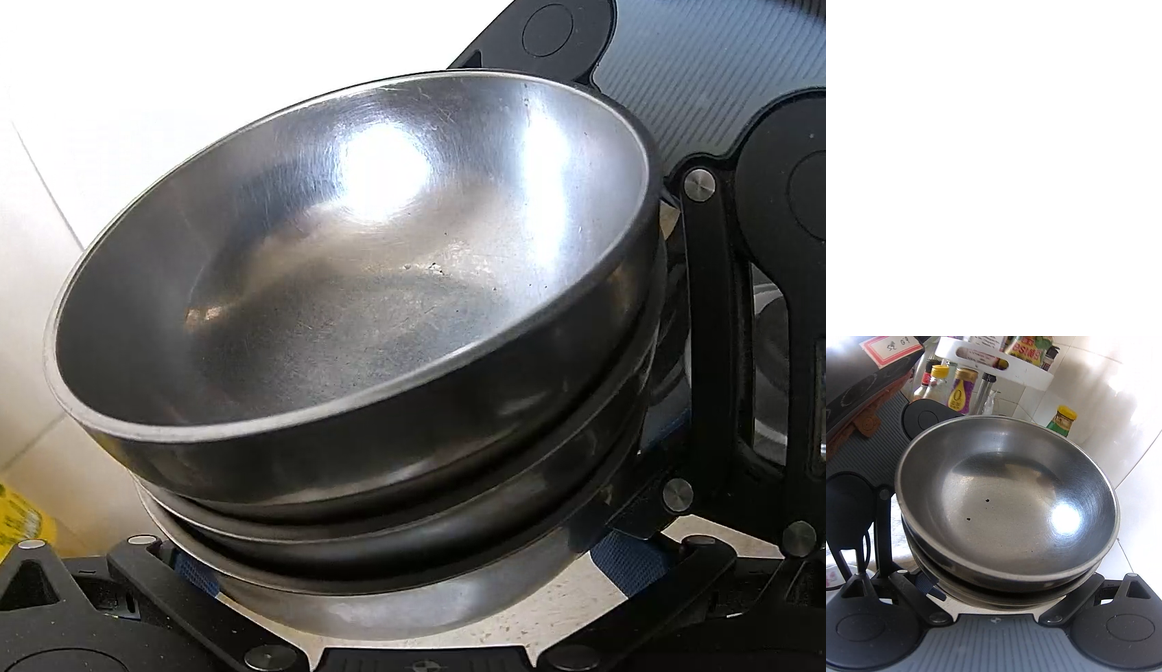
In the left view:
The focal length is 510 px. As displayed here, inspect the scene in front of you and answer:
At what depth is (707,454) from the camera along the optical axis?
0.09m

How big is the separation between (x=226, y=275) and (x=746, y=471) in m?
0.14

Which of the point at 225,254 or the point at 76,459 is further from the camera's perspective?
the point at 76,459

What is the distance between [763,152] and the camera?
7.4cm

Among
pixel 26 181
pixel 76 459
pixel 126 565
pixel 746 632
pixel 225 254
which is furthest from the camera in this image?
pixel 76 459

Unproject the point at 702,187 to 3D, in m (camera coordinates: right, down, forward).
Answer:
(0.055, -0.030, 0.084)

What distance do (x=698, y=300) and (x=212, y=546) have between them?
3.84 inches

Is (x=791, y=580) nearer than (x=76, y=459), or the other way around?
(x=791, y=580)

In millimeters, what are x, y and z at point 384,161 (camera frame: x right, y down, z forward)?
(-8, -52, 146)

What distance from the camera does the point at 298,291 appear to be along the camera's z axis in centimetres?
14.4

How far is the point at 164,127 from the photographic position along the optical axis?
0.33 m

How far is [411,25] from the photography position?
0.40 meters

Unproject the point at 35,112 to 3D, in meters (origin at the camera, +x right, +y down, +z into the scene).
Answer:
(-0.265, -0.167, 0.265)

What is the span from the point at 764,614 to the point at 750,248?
0.207 feet

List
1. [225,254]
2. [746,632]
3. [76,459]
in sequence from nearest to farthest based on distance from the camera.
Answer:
[746,632] → [225,254] → [76,459]

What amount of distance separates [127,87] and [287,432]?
1.213 ft

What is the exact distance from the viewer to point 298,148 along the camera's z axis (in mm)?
146

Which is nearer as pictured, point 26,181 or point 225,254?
point 225,254

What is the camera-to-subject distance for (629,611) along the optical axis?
6.5 cm

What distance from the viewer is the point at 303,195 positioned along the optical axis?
0.489ft

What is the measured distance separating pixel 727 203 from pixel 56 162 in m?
0.39

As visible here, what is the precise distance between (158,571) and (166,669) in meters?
0.03

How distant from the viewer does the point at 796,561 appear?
0.07 metres
